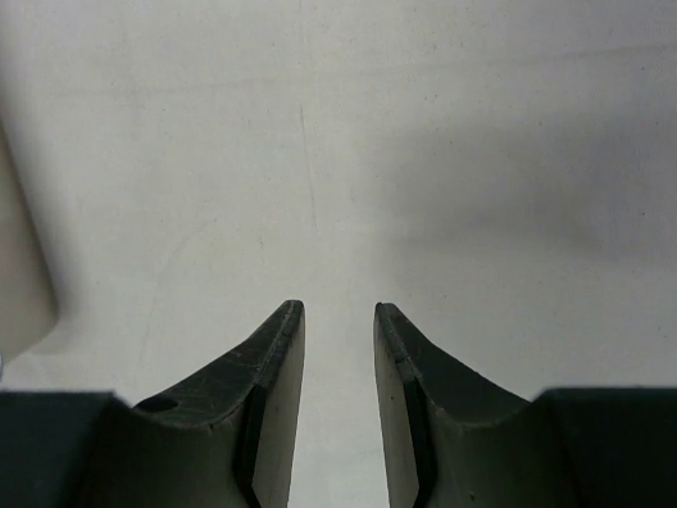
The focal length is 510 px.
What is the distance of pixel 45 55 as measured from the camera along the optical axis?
202mm

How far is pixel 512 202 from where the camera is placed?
0.170 m

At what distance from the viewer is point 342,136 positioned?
179 millimetres

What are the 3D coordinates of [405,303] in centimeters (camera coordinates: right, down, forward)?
(2.6, 1.9, 19.6)

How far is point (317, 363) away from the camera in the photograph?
0.716 feet

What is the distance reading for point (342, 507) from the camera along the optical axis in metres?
0.244

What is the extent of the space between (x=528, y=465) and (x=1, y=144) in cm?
25.3

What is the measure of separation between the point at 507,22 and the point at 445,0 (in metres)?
0.020

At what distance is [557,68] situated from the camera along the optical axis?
151mm

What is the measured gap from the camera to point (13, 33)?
0.202m

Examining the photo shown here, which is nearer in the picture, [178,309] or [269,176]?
[269,176]

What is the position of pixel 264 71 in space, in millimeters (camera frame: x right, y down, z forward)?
(-26, -65, 178)

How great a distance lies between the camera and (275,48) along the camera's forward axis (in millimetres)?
174

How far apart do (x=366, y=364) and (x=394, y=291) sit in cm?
3.7

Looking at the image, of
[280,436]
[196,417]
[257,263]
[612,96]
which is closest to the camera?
[196,417]

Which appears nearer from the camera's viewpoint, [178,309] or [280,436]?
[280,436]

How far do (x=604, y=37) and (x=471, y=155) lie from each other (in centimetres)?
5.1

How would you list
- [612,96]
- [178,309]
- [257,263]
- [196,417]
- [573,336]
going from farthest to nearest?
[178,309] > [257,263] > [573,336] > [612,96] > [196,417]

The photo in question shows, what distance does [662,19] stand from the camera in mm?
139

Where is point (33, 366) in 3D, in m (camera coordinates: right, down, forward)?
(-0.166, 0.061, 0.274)

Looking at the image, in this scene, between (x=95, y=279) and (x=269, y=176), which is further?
(x=95, y=279)

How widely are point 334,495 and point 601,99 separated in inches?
8.04

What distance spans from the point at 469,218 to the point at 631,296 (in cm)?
6.0
